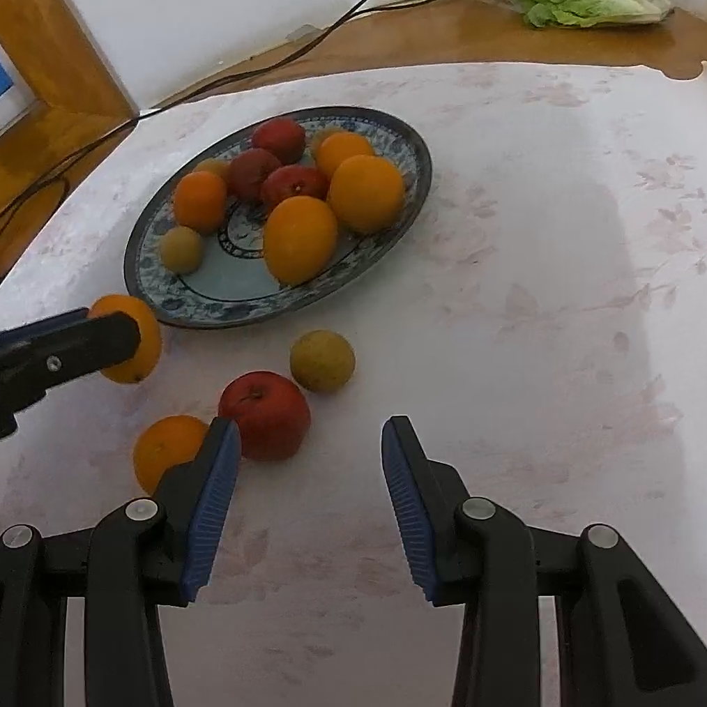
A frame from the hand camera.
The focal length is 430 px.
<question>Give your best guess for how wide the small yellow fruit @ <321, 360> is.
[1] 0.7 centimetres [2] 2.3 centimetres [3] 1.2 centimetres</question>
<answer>2</answer>
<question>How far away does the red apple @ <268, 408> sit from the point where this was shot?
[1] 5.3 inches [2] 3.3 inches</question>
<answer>1</answer>
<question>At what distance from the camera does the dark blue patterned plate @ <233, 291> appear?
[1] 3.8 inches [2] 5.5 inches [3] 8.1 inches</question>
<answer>3</answer>
